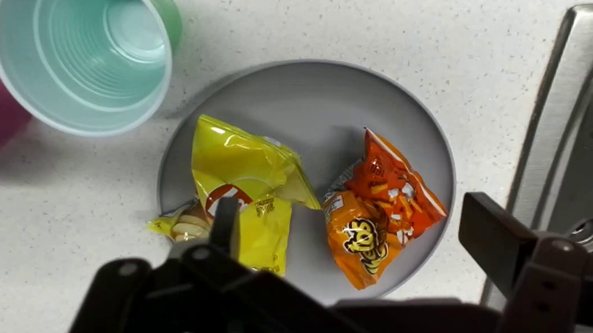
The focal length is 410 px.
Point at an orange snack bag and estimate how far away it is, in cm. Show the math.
Position in the image: (383, 207)
Edge pixels: (330, 244), (411, 168)
Apparent span = sqrt((411 - 330)**2 + (244 - 168)**2) = 111 px
Real span ~ 9.1 cm
Distance = focal length * real span / apparent span = 410 * 9.1 / 111 = 33.6 cm
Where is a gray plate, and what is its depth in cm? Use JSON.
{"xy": [307, 103], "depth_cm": 34.3}
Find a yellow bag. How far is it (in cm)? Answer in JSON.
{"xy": [245, 167], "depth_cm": 29.6}
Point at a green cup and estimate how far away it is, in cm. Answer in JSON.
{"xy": [87, 23], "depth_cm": 28.7}
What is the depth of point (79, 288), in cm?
43.2
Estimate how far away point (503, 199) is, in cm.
38.7
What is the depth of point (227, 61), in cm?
33.1
